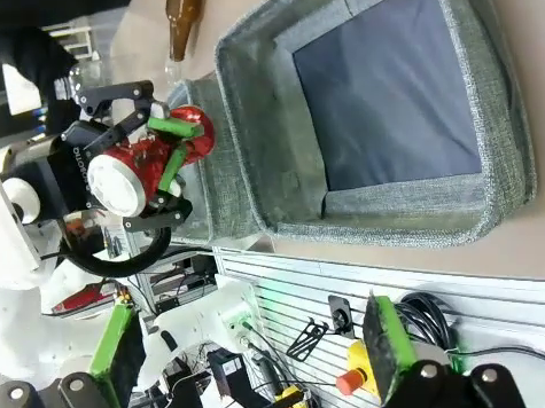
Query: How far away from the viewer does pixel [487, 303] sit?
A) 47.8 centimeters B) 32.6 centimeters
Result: A)
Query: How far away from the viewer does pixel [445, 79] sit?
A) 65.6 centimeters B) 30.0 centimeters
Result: B)
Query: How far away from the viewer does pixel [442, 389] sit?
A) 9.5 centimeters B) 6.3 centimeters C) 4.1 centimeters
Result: A)
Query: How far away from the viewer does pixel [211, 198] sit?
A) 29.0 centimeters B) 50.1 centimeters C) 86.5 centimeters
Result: B)
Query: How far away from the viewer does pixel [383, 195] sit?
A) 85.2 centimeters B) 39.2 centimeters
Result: B)
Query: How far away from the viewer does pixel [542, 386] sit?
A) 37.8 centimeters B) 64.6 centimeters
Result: A)
